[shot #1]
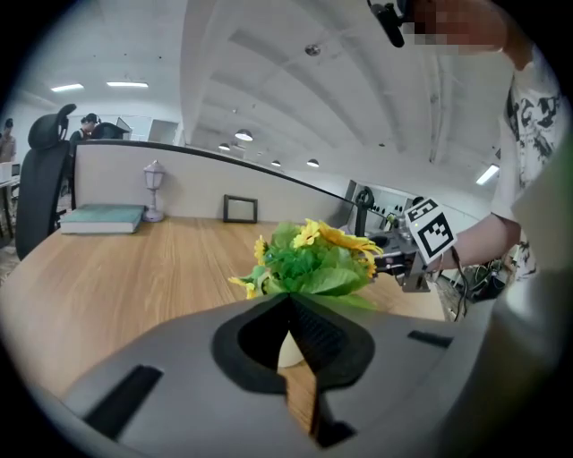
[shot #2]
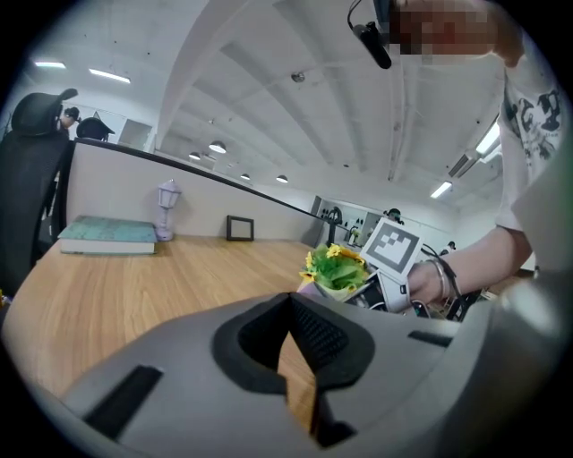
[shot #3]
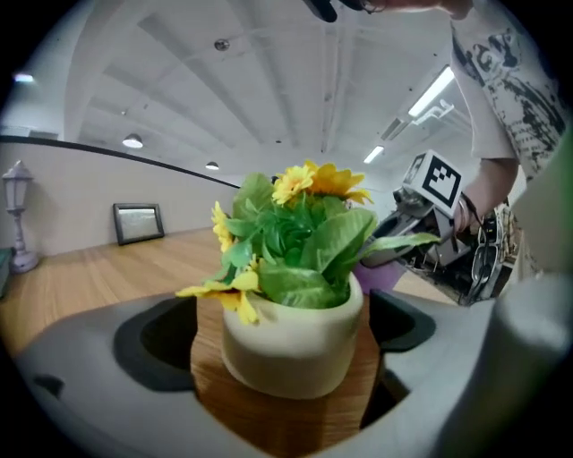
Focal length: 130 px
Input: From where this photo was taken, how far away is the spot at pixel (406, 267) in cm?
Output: 16.7
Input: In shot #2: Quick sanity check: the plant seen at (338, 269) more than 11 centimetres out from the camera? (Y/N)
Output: Y
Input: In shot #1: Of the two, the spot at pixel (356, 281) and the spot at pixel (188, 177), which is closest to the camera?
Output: spot at pixel (356, 281)
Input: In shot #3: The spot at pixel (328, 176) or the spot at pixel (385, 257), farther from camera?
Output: spot at pixel (385, 257)
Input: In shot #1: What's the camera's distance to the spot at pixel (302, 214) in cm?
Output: 84.7
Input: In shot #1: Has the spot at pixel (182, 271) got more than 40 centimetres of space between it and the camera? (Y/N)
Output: N
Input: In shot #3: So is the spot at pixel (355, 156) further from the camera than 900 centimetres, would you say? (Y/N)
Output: N
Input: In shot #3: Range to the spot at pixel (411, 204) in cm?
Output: 15.0
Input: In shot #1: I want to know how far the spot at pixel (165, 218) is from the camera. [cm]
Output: 37.5
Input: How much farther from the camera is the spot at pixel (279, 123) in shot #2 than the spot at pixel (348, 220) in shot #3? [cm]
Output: 345.3
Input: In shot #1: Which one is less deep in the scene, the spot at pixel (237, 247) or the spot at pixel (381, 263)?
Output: spot at pixel (381, 263)
